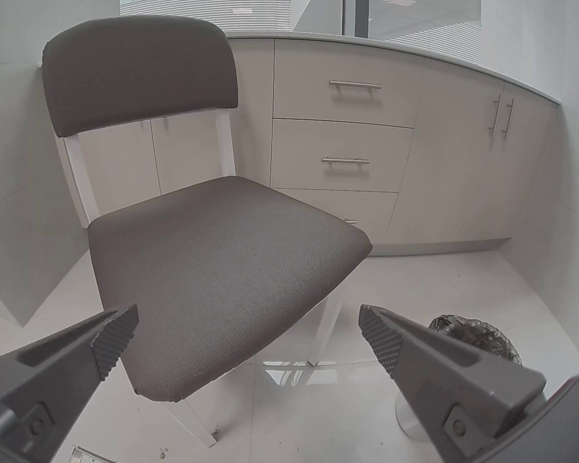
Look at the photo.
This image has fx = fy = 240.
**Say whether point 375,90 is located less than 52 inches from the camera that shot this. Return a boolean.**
True

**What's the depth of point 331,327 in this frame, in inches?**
21.3 inches.

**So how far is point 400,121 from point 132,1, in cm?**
136.6 centimeters.

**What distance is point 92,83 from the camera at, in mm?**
257 millimeters.

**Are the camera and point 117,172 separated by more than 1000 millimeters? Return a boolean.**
False

